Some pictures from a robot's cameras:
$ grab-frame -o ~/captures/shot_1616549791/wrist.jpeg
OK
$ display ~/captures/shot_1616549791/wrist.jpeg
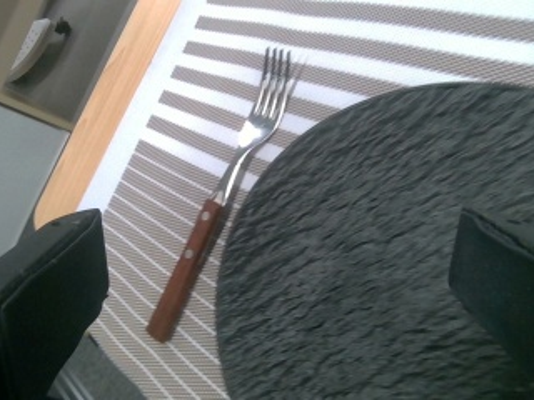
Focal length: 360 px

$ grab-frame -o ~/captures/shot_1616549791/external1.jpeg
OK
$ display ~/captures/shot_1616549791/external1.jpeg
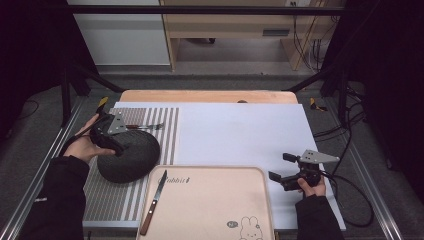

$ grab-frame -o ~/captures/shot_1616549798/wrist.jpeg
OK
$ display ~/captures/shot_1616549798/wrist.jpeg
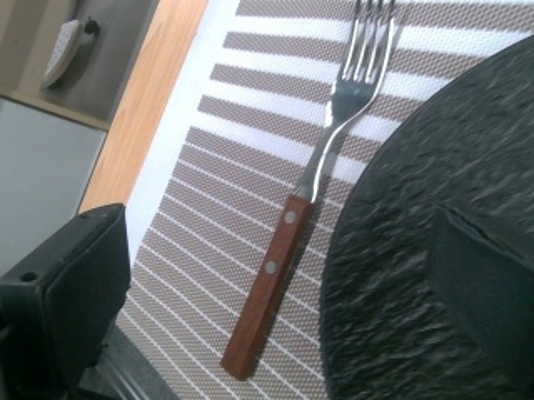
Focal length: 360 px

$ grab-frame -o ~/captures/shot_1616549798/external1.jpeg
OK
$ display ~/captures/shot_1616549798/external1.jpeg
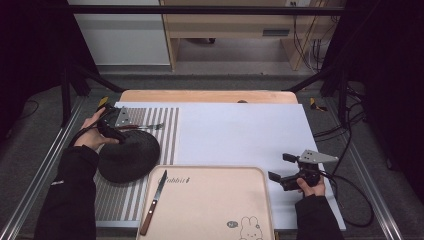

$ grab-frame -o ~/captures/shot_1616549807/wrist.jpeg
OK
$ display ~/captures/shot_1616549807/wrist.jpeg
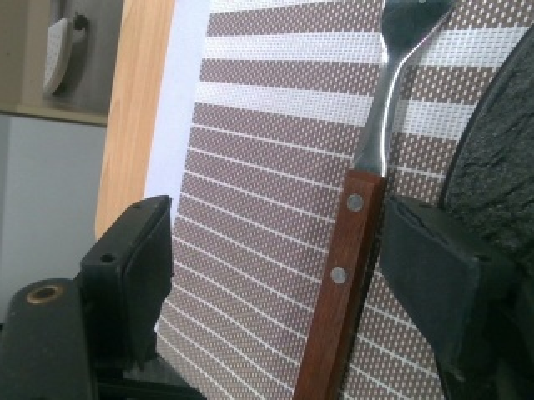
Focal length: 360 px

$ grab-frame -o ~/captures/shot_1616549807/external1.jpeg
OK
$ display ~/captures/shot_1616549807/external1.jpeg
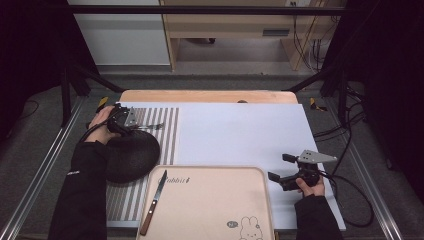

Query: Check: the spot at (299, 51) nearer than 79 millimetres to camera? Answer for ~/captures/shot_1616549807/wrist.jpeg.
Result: No.
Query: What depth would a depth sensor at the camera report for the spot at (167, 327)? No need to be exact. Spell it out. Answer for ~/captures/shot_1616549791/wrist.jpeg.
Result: Two hundred thirty-one millimetres.
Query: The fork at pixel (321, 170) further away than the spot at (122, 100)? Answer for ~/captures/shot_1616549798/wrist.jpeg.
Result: No.
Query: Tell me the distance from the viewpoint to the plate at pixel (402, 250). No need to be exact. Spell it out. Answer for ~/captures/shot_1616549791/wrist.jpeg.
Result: One hundred seventy-eight millimetres.
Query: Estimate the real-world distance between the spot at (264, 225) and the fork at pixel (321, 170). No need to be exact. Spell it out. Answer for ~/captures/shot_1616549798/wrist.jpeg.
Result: Forty-three millimetres.
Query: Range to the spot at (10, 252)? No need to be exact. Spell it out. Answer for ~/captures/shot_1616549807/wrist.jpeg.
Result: One thousand thirty-two millimetres.
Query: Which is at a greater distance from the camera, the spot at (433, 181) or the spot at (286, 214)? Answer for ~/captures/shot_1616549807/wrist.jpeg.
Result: The spot at (286, 214).
